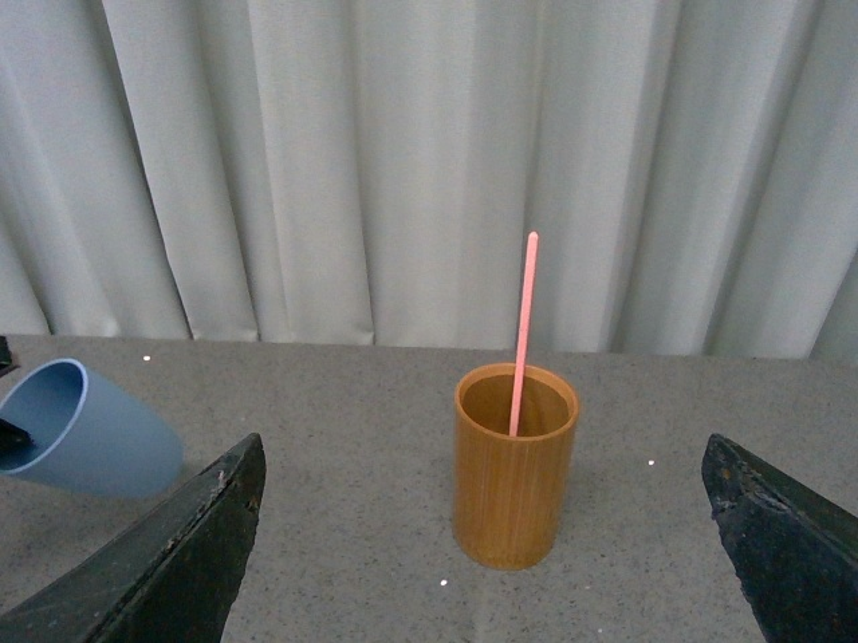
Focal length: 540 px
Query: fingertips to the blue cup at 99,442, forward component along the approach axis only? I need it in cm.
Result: approximately 17.5 centimetres
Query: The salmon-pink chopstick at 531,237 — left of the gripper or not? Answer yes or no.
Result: no
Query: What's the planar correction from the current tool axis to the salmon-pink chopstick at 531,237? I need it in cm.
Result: 6.3 centimetres right, then 6.3 centimetres down
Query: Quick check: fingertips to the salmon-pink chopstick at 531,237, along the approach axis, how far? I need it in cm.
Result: approximately 28.1 centimetres
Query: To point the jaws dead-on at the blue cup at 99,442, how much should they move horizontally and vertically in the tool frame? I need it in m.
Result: 0.216 metres left, then 0.159 metres down
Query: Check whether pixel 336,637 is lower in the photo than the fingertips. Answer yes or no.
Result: yes
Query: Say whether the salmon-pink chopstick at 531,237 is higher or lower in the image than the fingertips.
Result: higher
